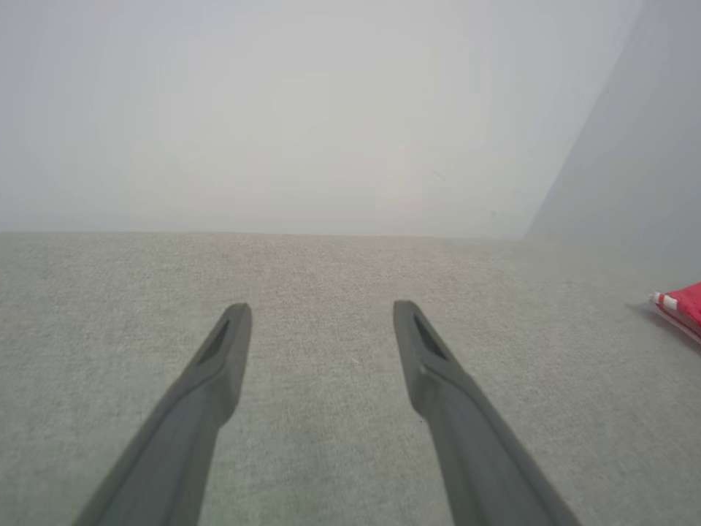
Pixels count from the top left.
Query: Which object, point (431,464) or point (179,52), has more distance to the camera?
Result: Point (179,52).
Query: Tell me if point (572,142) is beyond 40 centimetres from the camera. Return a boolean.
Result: True
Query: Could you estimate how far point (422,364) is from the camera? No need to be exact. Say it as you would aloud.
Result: Eight centimetres.
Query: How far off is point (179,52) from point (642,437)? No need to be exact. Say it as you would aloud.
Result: Fifty-three centimetres.
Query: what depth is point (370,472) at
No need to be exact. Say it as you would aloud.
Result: Sixteen centimetres.
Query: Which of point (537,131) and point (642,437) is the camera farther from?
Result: Point (537,131).
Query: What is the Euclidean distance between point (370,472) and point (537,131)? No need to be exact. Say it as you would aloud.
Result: Sixty-one centimetres.
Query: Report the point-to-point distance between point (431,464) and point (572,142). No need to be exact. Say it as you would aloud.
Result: Sixty-five centimetres.
